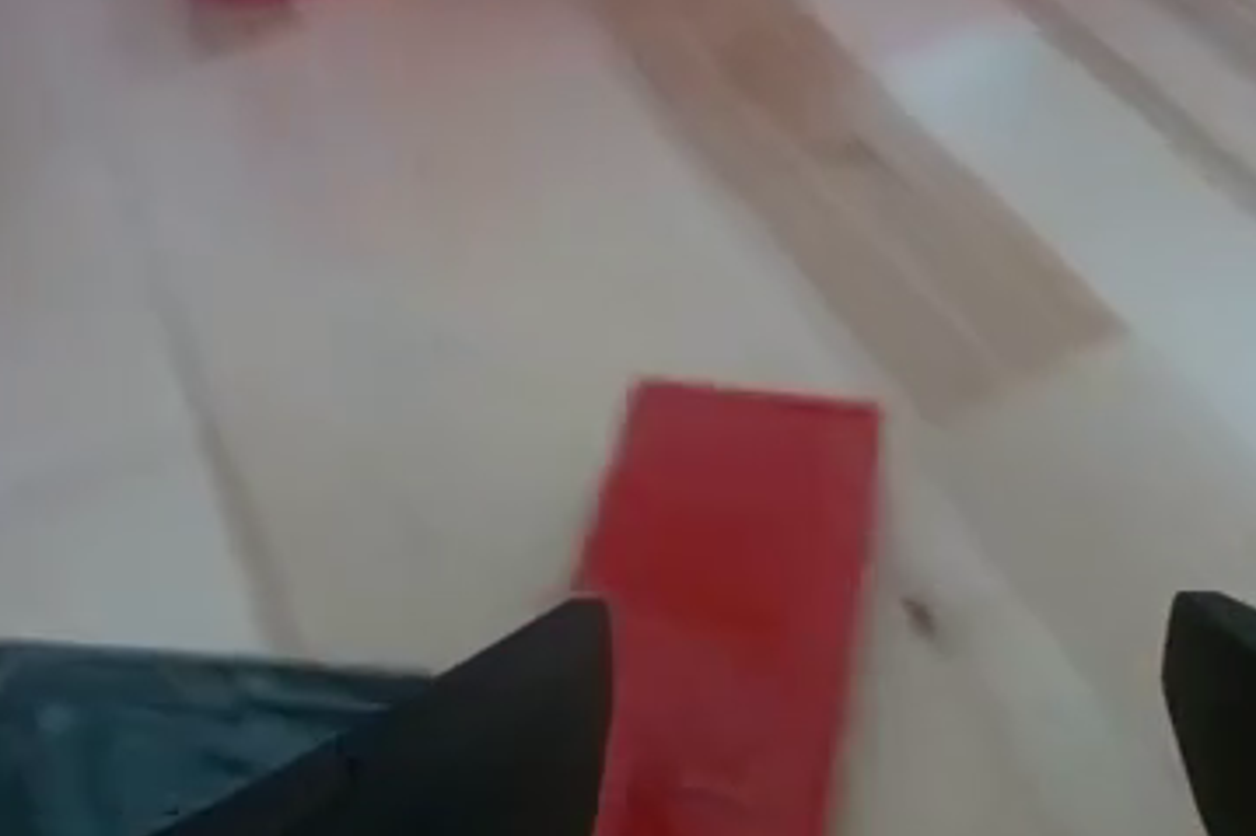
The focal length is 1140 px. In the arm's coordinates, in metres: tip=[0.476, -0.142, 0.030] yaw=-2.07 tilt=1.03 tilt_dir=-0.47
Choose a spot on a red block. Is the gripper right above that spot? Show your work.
Red block: at (736, 638)
Spot straight below the gripper: (903, 794)
Offset right in the picture ≈ -0.019 m
Offset up in the picture ≈ 0.014 m
Picture right, in the arm's axes = (cos(yaw), sin(yaw)) = (cos(-2.07), sin(-2.07)) = (-0.479, -0.878)
Picture up, in the arm's axes = (-sin(yaw), cos(yaw)) = (0.878, -0.479)
Move = offset right × picture right + offset up × picture up = -0.019 × (-0.479, -0.878) + 0.014 × (0.878, -0.479) = (0.021, 0.010) m
New position = tip + move = (0.476, -0.142) + (0.021, 0.010) = (0.497, -0.132) m
Distance to move = √(0.021² + 0.010²) = 0.023 m
Lined up (within 0.02 m)? 0.023 ≥ 0.02, so no
